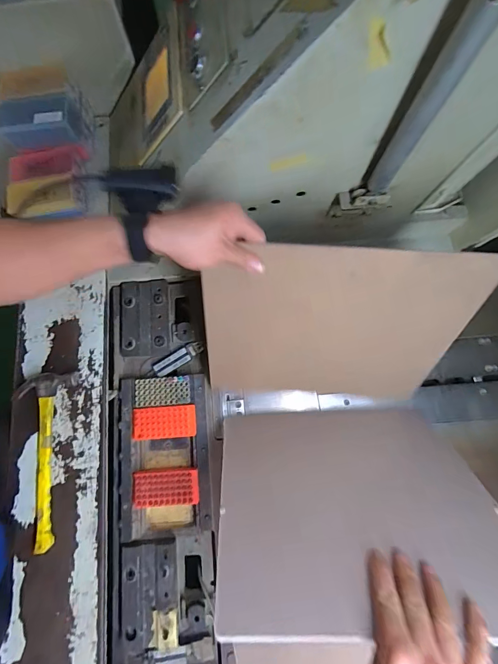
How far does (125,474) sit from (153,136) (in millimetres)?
578

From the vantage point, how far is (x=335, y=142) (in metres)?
0.379

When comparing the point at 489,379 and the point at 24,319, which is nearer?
the point at 24,319

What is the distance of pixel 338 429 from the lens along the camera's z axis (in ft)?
2.054

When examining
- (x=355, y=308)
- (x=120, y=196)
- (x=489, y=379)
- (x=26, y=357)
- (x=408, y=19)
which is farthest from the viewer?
(x=489, y=379)

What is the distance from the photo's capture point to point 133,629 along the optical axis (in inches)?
22.85

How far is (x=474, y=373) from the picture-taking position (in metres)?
0.655

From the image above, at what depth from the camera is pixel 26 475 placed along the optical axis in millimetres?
560

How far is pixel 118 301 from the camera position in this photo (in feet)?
2.280

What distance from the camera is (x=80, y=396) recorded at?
573 millimetres

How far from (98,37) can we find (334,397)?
2.595ft

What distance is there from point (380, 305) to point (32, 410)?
1.936 ft

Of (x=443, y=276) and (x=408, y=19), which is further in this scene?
(x=443, y=276)

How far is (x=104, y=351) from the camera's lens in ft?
1.912

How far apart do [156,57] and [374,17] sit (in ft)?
1.330

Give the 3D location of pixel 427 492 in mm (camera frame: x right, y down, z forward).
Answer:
(262, 233, 524)

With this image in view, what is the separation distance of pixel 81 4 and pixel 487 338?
91.2 cm

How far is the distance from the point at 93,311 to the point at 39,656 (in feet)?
1.729

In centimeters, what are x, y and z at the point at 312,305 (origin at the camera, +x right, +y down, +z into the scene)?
(8.4, -3.9, 44.8)

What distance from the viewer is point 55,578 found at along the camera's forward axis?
1.754 feet

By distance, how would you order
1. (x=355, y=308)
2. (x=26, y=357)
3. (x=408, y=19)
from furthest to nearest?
(x=26, y=357)
(x=355, y=308)
(x=408, y=19)

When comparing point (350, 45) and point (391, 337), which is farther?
point (391, 337)

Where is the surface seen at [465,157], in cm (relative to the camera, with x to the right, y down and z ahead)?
(29.0, -23.8, 43.8)
